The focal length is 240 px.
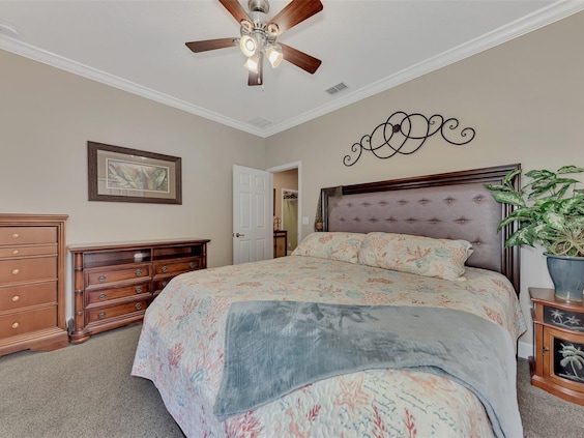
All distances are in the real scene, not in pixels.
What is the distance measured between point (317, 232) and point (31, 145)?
3164mm

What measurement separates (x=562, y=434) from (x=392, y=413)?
1.53 m

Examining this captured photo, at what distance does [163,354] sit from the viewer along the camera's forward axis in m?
1.49

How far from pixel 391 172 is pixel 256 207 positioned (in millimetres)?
2336

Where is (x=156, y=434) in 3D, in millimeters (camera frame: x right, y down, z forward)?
(-749, 1200, 1354)

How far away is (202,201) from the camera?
3739 mm

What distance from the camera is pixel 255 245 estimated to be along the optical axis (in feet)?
13.9

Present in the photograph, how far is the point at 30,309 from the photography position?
218 cm

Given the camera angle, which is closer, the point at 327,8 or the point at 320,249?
the point at 327,8

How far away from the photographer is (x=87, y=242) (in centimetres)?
273

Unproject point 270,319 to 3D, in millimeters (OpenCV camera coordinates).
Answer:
(-94, 454, 1084)

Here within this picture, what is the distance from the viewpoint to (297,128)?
3961 mm

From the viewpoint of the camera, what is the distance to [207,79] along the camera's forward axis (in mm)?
2870

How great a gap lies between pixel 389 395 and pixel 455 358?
10.8 inches

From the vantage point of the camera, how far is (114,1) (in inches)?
73.5

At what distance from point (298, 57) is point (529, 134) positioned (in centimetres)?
206

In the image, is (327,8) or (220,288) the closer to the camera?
(220,288)

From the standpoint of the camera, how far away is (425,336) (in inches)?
34.0

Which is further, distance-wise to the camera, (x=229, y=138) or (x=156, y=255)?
(x=229, y=138)

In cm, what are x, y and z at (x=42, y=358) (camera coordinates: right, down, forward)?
(-212, 120, 210)

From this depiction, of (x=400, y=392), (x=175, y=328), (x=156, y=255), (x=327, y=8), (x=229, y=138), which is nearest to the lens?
(x=400, y=392)

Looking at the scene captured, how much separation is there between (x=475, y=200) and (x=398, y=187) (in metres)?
0.75

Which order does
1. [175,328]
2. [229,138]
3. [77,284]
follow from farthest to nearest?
[229,138] → [77,284] → [175,328]
